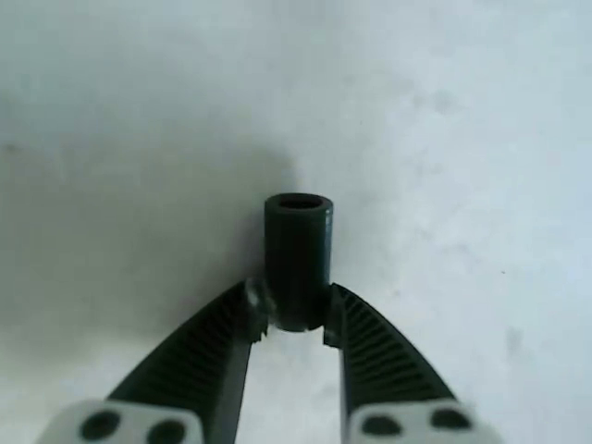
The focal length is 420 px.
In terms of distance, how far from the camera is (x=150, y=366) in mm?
92

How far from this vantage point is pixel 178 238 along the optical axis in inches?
5.14

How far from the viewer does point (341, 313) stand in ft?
0.373

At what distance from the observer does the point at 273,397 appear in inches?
5.98

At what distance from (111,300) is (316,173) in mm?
75

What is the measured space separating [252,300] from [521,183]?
0.402 ft

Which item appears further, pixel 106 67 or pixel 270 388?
pixel 270 388

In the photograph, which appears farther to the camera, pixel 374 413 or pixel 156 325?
pixel 156 325

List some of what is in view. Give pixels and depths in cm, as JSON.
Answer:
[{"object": "dark sleeve", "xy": [298, 244], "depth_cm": 11.4}]

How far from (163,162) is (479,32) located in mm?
111

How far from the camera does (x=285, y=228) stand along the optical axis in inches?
4.45

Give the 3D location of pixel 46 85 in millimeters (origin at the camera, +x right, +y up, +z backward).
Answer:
(-65, 34, -105)

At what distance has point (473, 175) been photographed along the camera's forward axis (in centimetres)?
15.6

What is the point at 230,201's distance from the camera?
13.4cm

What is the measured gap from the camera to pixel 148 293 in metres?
0.132

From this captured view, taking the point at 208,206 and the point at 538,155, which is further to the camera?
the point at 538,155

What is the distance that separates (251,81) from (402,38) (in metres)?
0.048

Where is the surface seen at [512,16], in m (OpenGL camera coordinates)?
(0.072, 0.071, -0.144)
